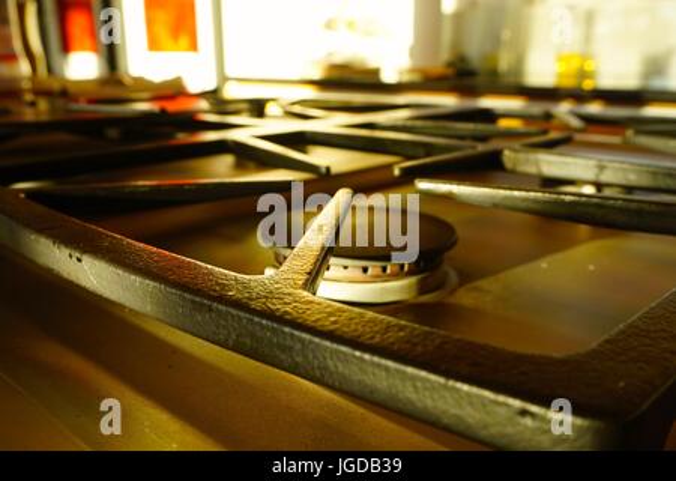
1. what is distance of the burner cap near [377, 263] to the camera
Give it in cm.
35.5 cm
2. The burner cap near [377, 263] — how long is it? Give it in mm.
69 mm
